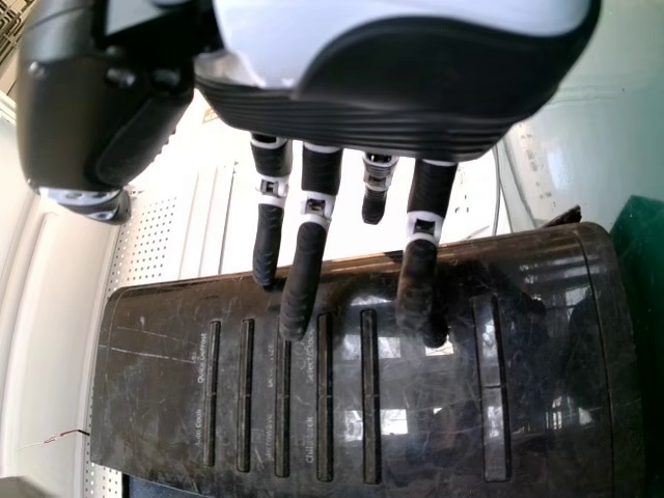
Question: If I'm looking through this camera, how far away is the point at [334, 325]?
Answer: 143 mm

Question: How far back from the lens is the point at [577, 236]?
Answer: 127 mm

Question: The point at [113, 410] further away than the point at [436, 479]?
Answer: yes

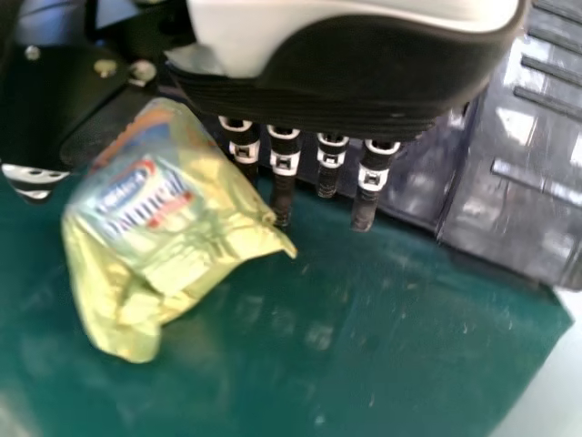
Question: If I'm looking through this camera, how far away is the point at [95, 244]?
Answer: 66 mm

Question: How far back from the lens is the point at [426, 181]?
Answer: 202 mm

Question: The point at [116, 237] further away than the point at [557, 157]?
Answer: no

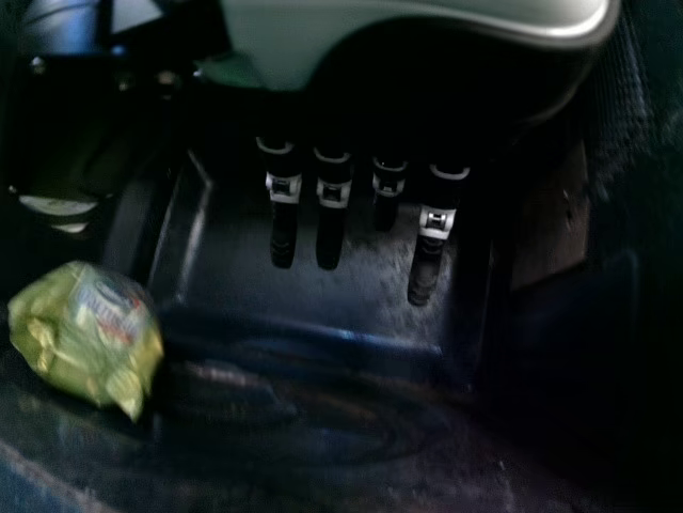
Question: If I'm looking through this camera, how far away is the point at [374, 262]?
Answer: 350 mm

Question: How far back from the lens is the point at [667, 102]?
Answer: 92 mm

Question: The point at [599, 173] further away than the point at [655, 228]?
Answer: yes

